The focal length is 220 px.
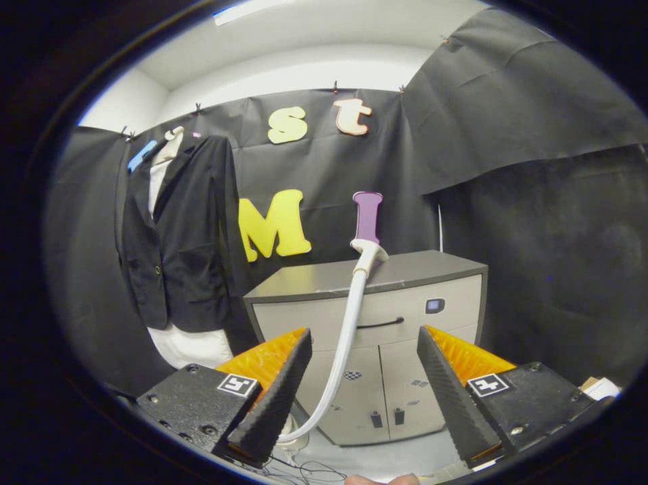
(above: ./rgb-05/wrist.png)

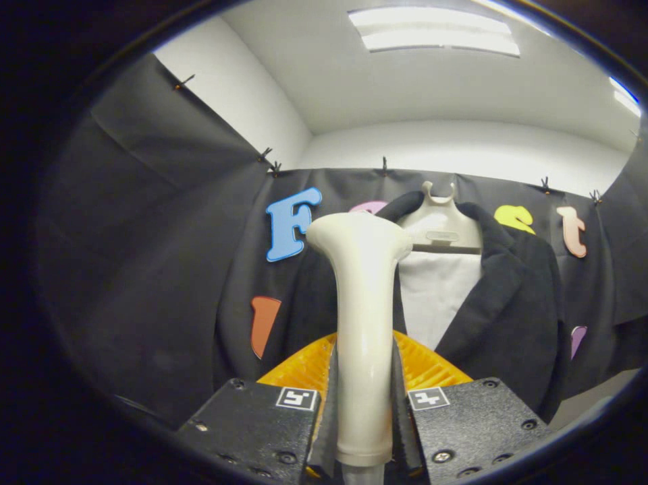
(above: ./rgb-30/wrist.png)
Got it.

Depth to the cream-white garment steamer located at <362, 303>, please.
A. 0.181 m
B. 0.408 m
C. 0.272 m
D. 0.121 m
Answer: D
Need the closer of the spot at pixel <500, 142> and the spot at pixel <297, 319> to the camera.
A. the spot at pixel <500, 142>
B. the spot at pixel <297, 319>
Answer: B
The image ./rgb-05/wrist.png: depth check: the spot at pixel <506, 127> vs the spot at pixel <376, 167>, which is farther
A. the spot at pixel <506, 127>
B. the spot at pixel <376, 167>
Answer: B
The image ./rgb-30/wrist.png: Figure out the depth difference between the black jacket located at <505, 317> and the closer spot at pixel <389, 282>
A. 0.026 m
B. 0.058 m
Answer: A
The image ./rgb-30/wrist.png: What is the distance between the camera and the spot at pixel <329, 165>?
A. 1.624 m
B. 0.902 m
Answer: A
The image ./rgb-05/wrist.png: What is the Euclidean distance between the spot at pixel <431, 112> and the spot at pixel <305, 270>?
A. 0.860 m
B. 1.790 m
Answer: A
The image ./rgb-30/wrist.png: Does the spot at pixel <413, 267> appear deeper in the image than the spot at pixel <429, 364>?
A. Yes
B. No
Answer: A
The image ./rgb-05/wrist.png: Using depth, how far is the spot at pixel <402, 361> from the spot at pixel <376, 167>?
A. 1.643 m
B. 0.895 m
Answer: B
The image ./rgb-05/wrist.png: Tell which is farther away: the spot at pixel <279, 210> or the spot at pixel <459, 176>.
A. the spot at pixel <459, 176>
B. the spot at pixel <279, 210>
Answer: B
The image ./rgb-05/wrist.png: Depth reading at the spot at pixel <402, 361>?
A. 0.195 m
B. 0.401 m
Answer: B
